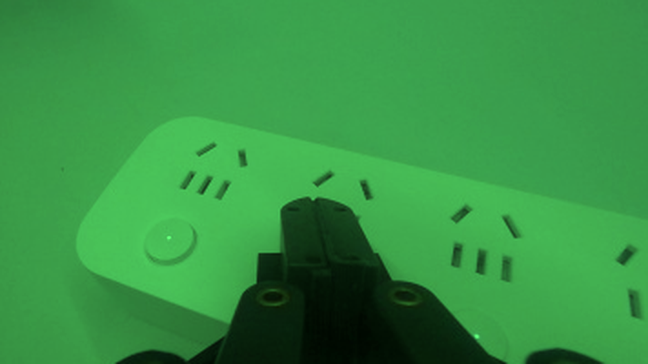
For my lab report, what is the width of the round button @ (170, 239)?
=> I'd estimate 1.5 cm.
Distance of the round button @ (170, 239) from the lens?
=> 11.8 cm, roughly.
